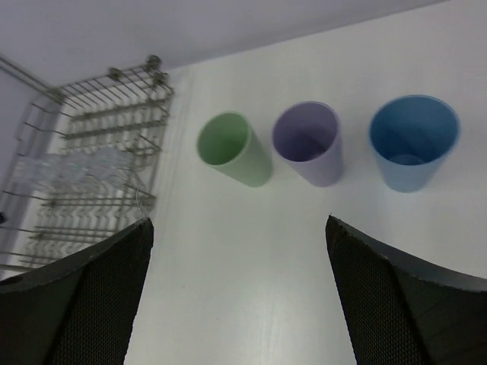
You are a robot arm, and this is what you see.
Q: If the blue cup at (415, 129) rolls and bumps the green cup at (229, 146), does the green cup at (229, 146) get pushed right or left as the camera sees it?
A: Left
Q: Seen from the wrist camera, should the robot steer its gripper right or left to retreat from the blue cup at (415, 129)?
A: Left
